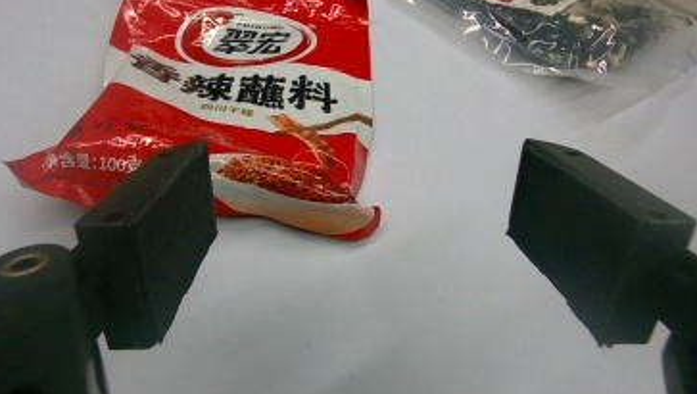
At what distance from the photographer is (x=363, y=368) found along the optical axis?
15.1 cm

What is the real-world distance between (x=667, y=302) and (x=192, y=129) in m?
0.171

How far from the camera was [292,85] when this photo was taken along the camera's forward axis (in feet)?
0.754

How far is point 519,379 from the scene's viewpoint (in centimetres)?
15.6

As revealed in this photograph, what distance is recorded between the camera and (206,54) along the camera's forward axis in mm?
247

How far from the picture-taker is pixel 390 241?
0.607 feet

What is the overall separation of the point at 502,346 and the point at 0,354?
0.156 meters

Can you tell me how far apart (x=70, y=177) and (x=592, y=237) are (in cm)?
17.2

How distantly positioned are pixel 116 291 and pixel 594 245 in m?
0.089

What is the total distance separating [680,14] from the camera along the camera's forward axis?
0.367m

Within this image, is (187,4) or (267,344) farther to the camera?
(187,4)

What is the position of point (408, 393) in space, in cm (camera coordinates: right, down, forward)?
(2.1, 6.8, 14.8)

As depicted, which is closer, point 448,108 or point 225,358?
point 225,358

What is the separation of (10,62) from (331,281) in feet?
0.737

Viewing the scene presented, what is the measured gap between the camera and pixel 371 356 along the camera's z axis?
0.154 m

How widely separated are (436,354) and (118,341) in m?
0.116

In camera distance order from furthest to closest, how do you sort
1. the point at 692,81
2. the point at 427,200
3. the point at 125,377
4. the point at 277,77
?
the point at 692,81, the point at 277,77, the point at 427,200, the point at 125,377

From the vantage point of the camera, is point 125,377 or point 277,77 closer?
point 125,377

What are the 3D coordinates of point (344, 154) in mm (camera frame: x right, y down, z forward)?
(-2, -20, 194)

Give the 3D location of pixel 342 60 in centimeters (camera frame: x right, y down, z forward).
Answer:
(-0.4, -8.4, 25.4)

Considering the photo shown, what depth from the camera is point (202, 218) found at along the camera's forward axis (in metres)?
0.098

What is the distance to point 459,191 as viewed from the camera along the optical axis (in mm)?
208

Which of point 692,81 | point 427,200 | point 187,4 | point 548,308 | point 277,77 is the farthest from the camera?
point 692,81
